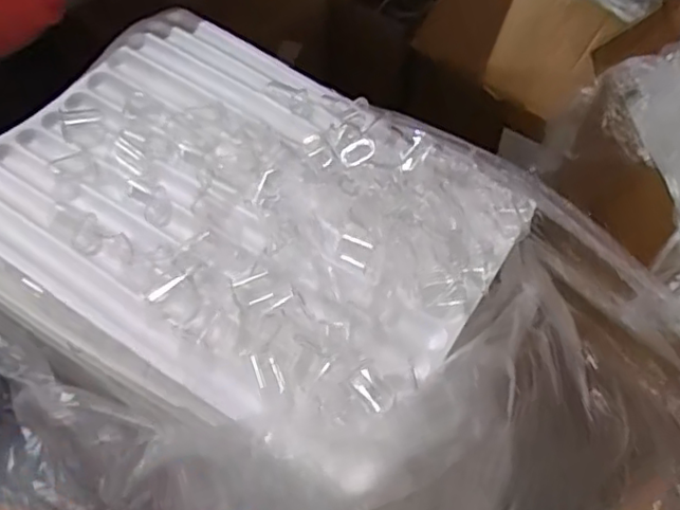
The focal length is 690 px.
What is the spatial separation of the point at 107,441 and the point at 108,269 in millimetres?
125

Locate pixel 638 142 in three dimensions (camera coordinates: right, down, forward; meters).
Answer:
(0.310, -0.117, 0.723)

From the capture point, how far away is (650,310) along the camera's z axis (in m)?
0.59

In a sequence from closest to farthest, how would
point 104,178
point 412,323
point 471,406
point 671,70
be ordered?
point 471,406
point 412,323
point 104,178
point 671,70

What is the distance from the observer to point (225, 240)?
0.52 m

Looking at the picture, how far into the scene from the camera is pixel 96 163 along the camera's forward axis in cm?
55.0

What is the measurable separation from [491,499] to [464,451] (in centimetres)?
4.3

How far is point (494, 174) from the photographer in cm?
57.8

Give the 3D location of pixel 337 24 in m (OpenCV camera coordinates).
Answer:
(-0.004, -0.365, 1.101)

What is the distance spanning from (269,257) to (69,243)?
0.15 meters

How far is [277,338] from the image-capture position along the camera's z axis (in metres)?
0.47

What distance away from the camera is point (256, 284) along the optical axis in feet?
1.63

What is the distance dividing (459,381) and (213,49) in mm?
389

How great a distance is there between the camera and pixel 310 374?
1.503ft

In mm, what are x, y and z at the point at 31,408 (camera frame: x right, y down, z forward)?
(-242, 121, 532)

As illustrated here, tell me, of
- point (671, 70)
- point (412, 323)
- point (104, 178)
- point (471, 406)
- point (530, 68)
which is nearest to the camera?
point (471, 406)

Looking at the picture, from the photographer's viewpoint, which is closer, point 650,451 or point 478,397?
point 478,397

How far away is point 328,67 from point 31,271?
0.74 meters

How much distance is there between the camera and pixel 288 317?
476mm

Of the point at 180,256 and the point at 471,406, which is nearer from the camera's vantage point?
the point at 471,406

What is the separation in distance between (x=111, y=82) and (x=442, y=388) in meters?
0.40

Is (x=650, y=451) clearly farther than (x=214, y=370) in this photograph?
Yes

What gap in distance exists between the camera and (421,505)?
0.42 m
